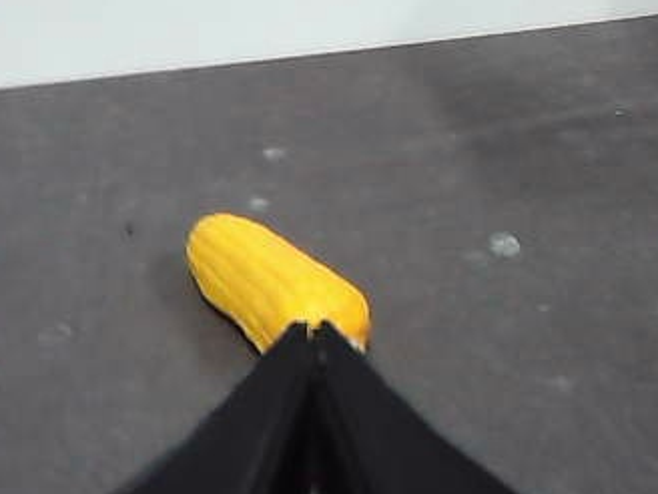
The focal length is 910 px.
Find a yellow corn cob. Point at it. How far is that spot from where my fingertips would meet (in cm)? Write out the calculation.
Where the fingertips would meet: at (317, 387), depth ~ 12.3 cm
Yellow corn cob: at (269, 288), depth ~ 39.8 cm
Ahead = object depth - fingertip depth = 39.8 - 12.3 = 27.5 cm
Right of the fingertips ~ -1.8 cm
Down from the fingertips ~ 2.3 cm
Distance = sqrt(ahead**2 + right**2 + down**2) = sqrt(27.5**2 + (-1.8)**2 + 2.3**2) = 27.7 cm
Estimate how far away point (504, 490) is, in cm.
8.3
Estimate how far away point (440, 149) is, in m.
0.595
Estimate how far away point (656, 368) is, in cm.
38.7
